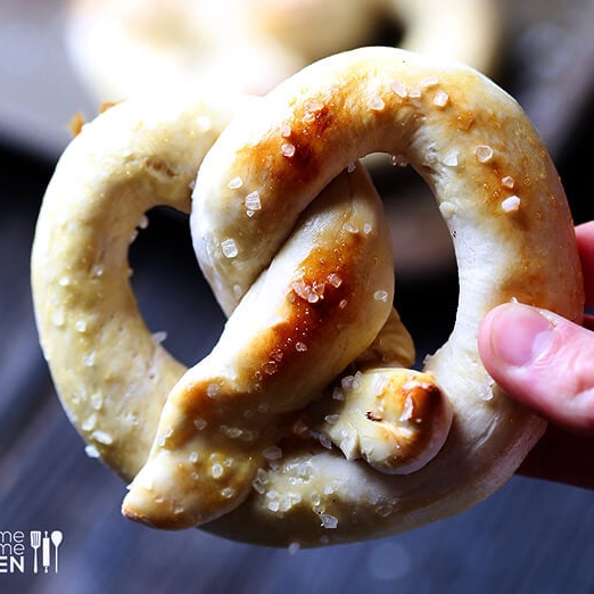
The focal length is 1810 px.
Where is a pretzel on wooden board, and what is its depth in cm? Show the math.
Location: (300, 298)
Edge pixels: (73, 421), (551, 162)
Size in pixels = sqrt((551 - 73)**2 + (421 - 162)**2) = 544 px
Real size ~ 10.8 cm
Depth = focal length * real size / size in pixels = 1810 * 10.8 / 544 = 35.9 cm
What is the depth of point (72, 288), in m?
0.371
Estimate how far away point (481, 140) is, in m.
0.355
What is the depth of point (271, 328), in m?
0.353
